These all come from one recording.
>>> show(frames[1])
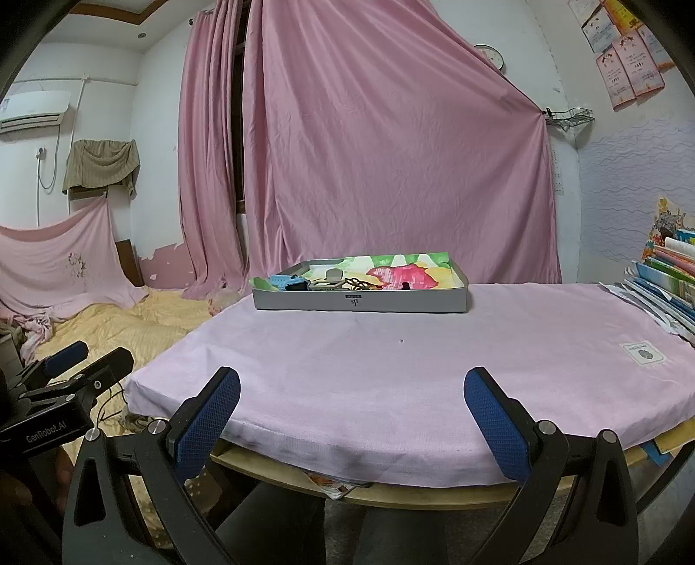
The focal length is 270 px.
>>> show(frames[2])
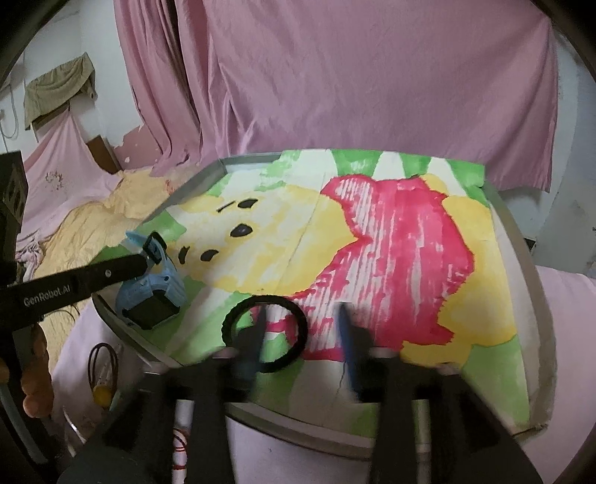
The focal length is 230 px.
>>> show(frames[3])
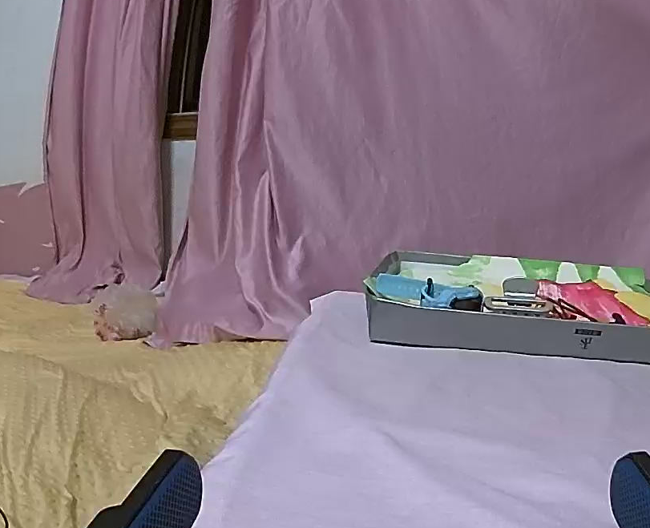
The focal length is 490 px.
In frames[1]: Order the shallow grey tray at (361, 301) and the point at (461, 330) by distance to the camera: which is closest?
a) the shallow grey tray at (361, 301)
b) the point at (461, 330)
b
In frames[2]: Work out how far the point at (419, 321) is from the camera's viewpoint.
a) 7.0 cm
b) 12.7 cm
b
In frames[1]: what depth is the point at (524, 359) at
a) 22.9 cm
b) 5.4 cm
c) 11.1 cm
a
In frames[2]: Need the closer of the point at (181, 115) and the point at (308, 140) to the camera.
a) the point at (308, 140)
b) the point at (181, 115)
a
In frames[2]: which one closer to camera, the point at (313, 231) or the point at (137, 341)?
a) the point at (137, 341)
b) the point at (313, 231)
a
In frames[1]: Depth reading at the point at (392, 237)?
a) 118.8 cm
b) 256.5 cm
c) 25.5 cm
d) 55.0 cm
a
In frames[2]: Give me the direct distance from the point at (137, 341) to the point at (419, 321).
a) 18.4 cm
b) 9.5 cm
a
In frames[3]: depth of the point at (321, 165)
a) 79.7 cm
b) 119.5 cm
b
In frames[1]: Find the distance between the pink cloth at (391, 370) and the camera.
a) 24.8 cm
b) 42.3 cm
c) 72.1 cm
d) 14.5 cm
a
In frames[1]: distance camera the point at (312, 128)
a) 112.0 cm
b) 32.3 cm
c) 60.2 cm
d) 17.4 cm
a
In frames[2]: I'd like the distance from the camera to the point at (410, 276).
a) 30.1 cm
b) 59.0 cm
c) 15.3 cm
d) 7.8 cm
c
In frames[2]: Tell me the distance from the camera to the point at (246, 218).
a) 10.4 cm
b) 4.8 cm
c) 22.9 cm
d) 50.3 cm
c
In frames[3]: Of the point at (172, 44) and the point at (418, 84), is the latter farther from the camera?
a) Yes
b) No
b
